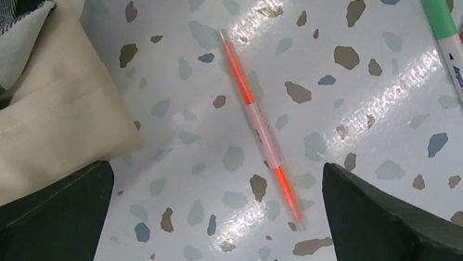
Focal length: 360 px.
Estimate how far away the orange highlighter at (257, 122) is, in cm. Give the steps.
Physical span ≈ 14.5 cm
Endpoints: (221, 37), (300, 221)
Span in the image = √((300 - 221)² + (221 - 37)²) = 200 px
Distance = focal length · physical span / span in the image = 360 · 14.5 / 200 = 26.1 cm
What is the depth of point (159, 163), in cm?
26.7
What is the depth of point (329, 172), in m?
0.138
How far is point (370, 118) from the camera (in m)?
0.253
